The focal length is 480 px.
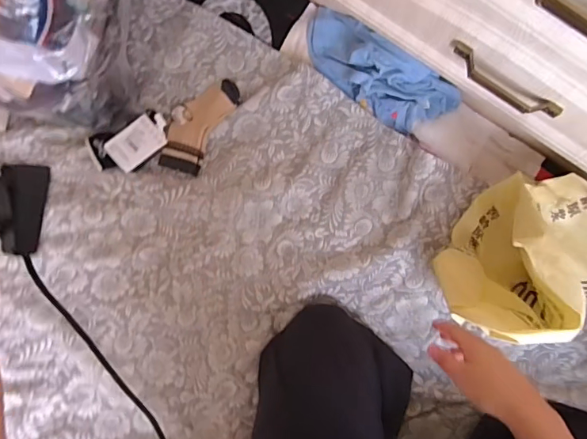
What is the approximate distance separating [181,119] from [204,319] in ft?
1.06

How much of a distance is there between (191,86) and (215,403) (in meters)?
0.52

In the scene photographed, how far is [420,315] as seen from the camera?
0.76 m

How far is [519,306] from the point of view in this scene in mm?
644

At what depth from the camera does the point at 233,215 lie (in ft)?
2.50

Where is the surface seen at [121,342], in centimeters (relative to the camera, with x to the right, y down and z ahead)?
(-27.5, 19.9, 78.3)

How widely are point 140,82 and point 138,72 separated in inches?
0.71

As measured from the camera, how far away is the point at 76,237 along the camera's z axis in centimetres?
79.1

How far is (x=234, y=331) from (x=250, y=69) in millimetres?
429

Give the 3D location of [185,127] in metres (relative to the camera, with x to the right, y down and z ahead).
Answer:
(-0.171, -0.147, 0.781)

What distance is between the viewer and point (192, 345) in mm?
775

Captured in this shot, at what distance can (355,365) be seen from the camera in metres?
0.68

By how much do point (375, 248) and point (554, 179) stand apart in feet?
0.94

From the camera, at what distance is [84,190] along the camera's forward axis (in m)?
0.80

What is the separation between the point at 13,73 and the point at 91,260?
292 mm

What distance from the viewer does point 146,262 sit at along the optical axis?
0.79 metres

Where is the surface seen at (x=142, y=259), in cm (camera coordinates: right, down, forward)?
(-24.3, 6.6, 78.7)

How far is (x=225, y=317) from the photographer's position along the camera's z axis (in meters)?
0.77
